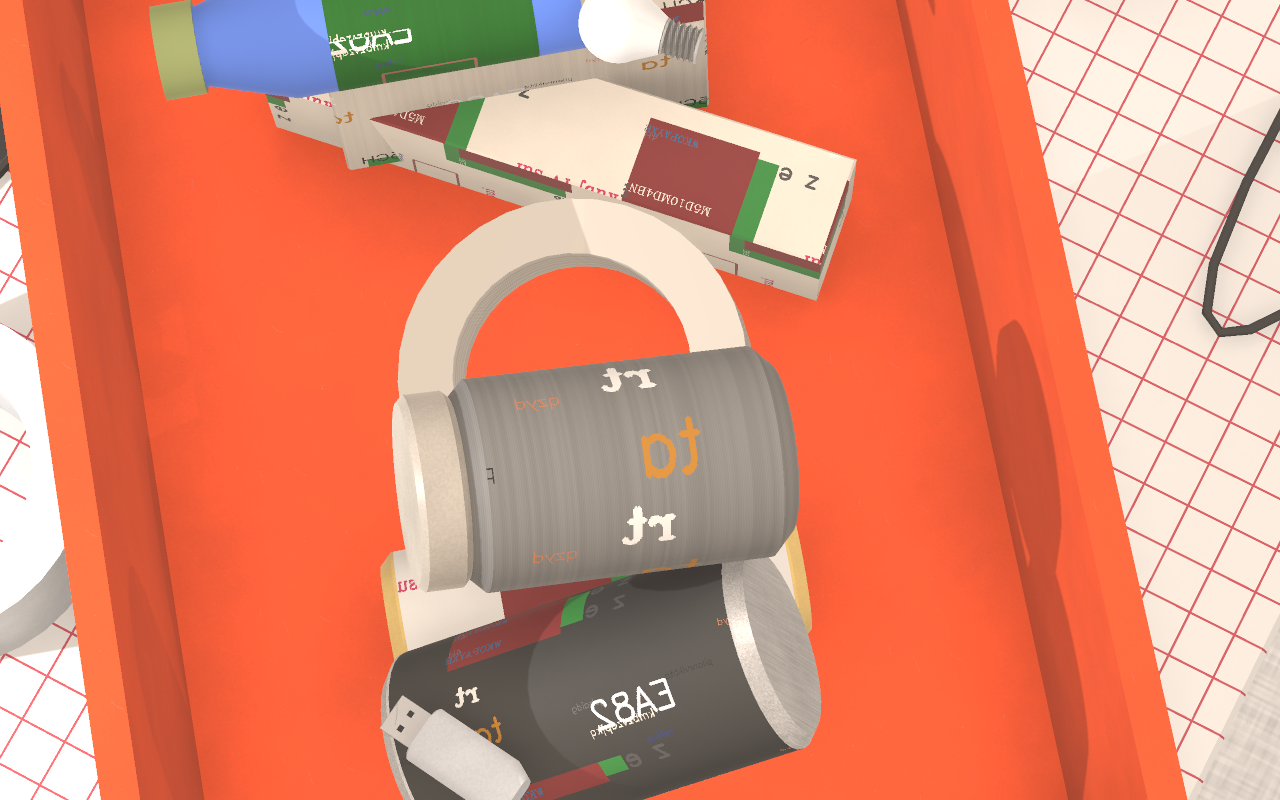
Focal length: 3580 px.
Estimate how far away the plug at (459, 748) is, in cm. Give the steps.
True size ≈ 1.8 cm
Endpoints: (438, 780), (472, 730)
Size in the image = sqrt((472 - 438)^2 + (780 - 730)^2) = 60 px
Depth = focal length * true size / size in the image = 3580 * 1.8 / 60 = 107.4 cm
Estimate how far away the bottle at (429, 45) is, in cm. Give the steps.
True size ≈ 13.4 cm
Endpoints: (155, 50), (583, 43)
Size in the image = sqrt((583 - 155)^2 + (50 - 43)^2) = 428 px
Depth = focal length * true size / size in the image = 3580 * 13.4 / 428 = 112.1 cm
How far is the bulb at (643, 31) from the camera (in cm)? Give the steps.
True size ≈ 3.9 cm
Endpoints: (579, 30), (705, 32)
Size in the image = sqrt((705 - 579)^2 + (32 - 30)^2) = 126 px
Depth = focal length * true size / size in the image = 3580 * 3.9 / 126 = 110.8 cm
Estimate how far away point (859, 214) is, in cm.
122.5
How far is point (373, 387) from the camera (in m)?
1.21
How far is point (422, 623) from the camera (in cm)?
113.7
